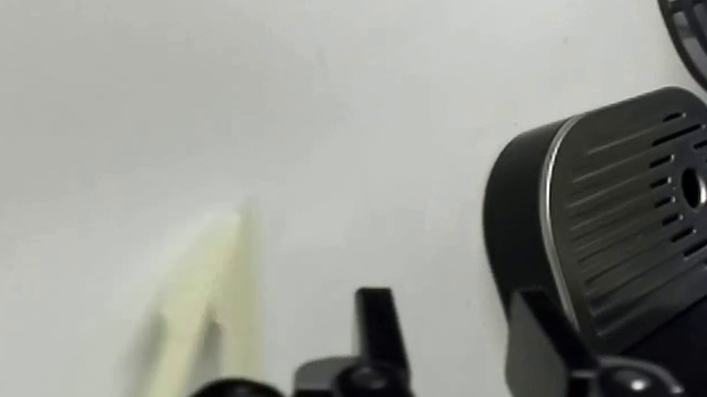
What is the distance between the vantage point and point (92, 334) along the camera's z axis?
285 millimetres

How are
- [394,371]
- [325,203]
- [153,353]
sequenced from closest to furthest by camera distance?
1. [394,371]
2. [153,353]
3. [325,203]

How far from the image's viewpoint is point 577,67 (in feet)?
1.641

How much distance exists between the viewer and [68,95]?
0.975ft

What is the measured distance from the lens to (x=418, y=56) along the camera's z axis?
417 millimetres

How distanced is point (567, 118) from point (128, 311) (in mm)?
257

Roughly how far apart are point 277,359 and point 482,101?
0.612ft

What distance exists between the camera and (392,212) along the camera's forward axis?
1.268ft

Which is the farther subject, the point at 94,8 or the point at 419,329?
the point at 419,329

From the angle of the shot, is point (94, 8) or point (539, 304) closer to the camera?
point (539, 304)

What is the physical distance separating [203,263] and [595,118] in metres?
0.231

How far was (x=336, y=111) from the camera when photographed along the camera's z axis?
1.237 ft

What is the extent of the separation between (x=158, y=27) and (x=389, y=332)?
219mm

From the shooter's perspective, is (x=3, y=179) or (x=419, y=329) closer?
(x=3, y=179)

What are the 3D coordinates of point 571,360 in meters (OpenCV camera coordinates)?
(0.036, 0.027, 0.137)

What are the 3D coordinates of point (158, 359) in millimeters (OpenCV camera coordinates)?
(-72, 59, 299)

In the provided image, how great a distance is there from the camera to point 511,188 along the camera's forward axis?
0.421 m

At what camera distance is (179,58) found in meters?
0.330

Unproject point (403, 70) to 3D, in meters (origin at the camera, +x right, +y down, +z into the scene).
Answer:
(0.023, -0.061, 0.409)

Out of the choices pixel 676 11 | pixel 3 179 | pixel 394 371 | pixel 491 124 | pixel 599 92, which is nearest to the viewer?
pixel 394 371

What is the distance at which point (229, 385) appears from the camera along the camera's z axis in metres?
0.118

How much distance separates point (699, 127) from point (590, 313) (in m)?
0.165

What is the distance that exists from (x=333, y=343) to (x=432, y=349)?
0.191ft
